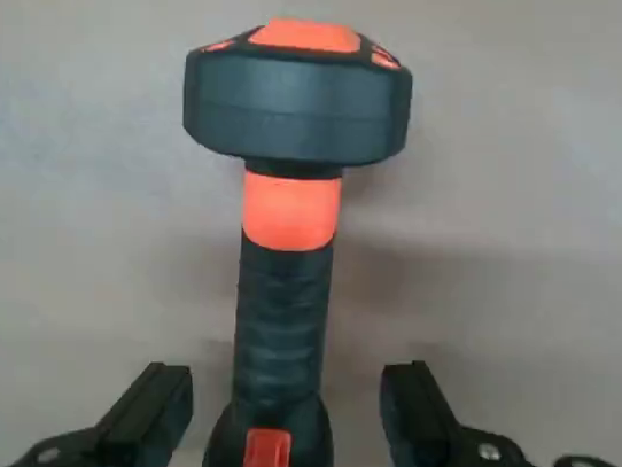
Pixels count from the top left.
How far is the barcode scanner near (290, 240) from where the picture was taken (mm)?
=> 134
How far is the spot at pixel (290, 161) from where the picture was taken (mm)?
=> 121
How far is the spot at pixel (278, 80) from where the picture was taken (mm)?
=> 114
